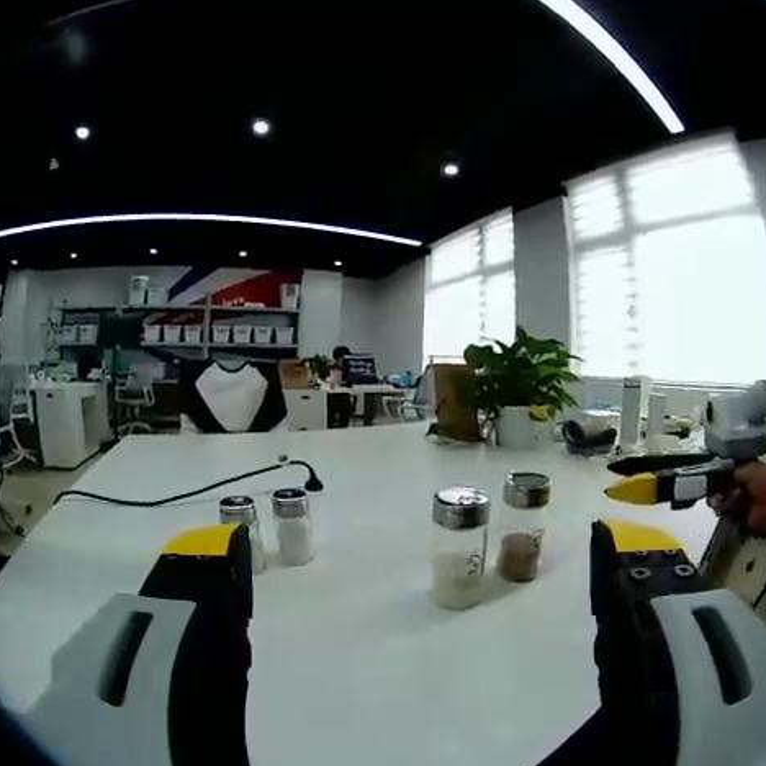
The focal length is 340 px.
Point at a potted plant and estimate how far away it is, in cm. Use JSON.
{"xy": [522, 375], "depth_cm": 97.7}
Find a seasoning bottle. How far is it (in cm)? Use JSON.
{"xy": [462, 506], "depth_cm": 28.7}
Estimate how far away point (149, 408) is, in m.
3.536
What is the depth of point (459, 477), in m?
0.734
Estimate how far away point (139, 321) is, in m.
2.750
